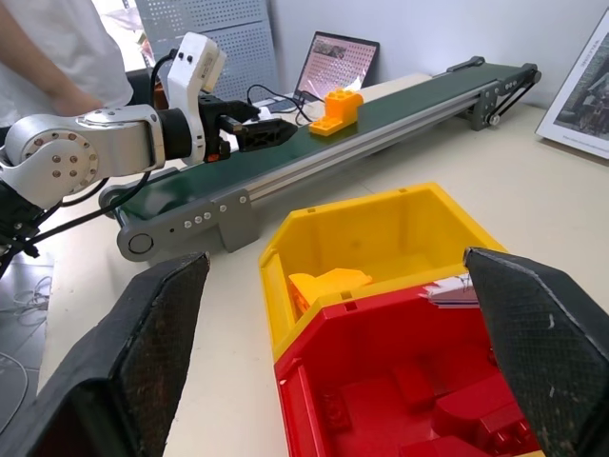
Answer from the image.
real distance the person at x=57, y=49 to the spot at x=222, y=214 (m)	0.782
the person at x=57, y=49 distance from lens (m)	0.861
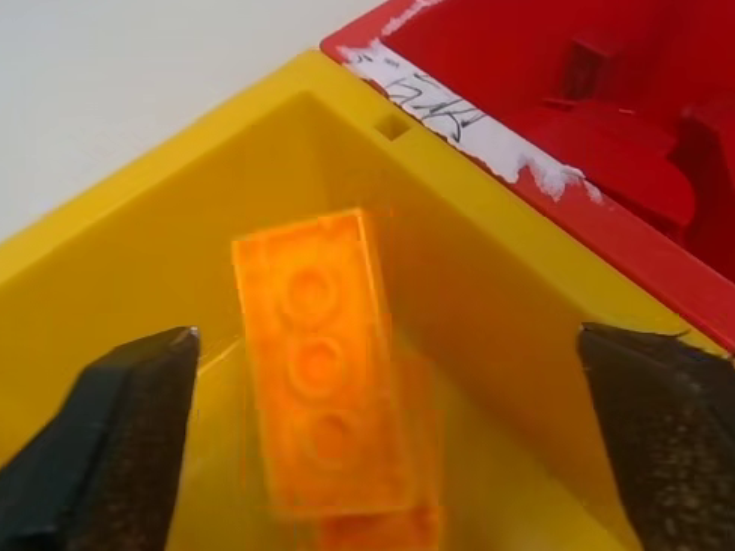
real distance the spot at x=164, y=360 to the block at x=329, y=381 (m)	0.045
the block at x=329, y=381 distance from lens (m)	0.122
